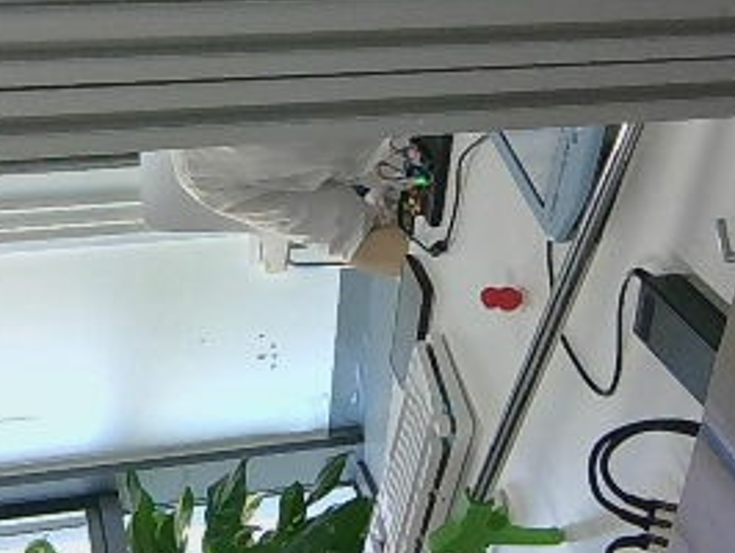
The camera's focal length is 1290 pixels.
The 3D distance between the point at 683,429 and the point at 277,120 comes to 15.6 inches.
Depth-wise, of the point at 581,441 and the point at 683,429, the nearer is the point at 683,429.
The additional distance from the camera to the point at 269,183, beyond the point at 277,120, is 47.7 inches.
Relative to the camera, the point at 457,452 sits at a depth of 51.7 inches.
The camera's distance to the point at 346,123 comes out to 21.1 inches.
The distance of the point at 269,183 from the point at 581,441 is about 31.0 inches.
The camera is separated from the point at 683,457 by 34.9 inches.
